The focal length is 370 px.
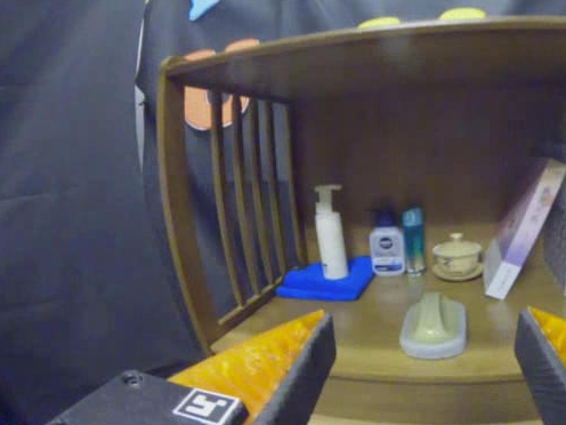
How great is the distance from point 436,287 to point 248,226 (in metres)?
0.324

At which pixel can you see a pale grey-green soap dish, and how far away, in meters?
(434,326), 0.375 meters

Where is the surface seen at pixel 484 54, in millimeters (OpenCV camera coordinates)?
(203, -195, 312)

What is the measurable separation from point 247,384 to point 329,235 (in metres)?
0.533

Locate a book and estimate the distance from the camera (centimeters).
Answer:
(525,225), 41.1 centimeters

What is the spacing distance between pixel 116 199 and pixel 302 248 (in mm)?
841

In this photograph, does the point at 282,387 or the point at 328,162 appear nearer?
the point at 282,387

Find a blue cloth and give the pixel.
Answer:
[321,288]

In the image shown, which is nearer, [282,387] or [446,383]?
[282,387]

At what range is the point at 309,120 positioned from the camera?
0.683m

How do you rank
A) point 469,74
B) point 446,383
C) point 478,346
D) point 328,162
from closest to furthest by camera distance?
1. point 446,383
2. point 478,346
3. point 469,74
4. point 328,162

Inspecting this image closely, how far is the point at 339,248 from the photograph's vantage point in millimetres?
629

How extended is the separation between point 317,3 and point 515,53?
87.3cm

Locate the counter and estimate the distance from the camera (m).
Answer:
(371, 326), 0.475 m

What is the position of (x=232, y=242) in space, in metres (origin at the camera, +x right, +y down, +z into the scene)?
(-0.076, 0.050, 0.531)

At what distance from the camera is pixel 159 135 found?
41.7cm

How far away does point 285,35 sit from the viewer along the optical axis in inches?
40.42

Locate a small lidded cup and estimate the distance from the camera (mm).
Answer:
(458, 257), 536 mm

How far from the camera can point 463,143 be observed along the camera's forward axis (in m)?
0.562

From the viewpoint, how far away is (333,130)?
2.183ft

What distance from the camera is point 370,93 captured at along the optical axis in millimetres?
596

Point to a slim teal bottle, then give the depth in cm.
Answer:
[413, 238], 60.7 cm

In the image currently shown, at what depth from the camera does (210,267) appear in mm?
1282
